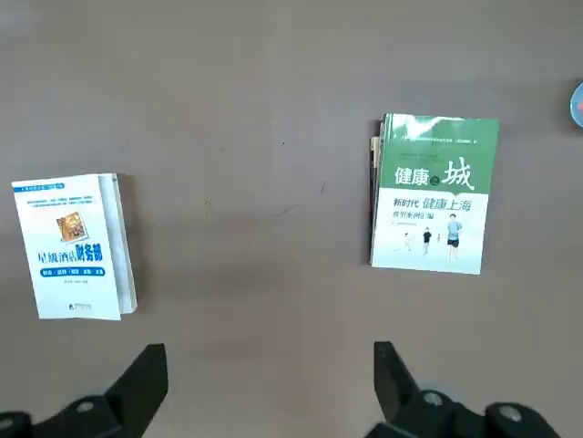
How far from the white book located at column 73, row 245 is the point at column 359, row 179 (millimeters)?

They're about 483 millimeters apart.

What's the distance to the point at column 418, row 287 from the camera position (millimeters)?

Close to 608 millimeters.

How far back from the lens is the white book located at column 73, row 245 (millimeters)?

Around 574 millimeters.

How far does the point at column 363, row 172 sit from the point at column 418, row 287 (millimeters)?

That's roughly 220 millimeters.

Out of the point at column 363, row 172 and the point at column 145, row 419, which one is the farther away?

The point at column 363, row 172 is further.

Along the viewing direction, how far away is the point at column 255, row 182 (millimeters)?

590 millimeters or so.

